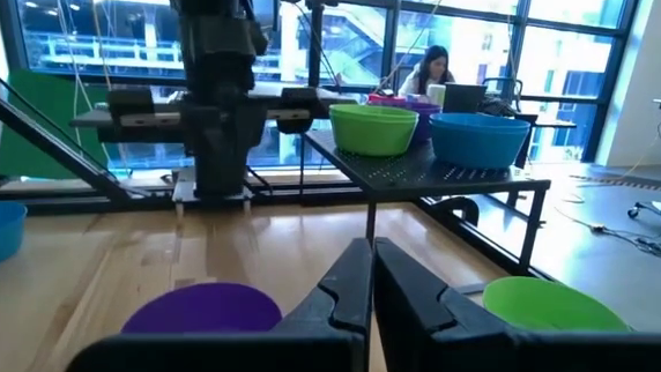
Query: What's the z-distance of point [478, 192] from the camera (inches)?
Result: 15.5 inches
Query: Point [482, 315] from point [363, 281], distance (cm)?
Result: 2.3 centimetres
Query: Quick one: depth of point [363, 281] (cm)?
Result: 7.5 centimetres
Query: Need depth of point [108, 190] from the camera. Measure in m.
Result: 0.595 metres
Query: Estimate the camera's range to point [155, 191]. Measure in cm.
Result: 64.9 centimetres
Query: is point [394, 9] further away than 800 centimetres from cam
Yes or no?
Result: no
